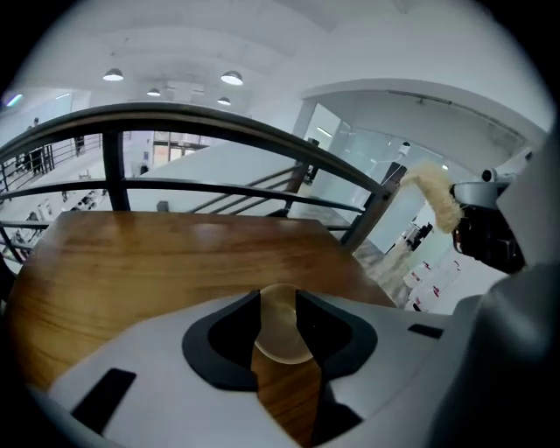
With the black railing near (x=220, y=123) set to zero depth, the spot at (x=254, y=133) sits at 5.3 cm.
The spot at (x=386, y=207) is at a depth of 103.7 cm.
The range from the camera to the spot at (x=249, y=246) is 33.0 cm.
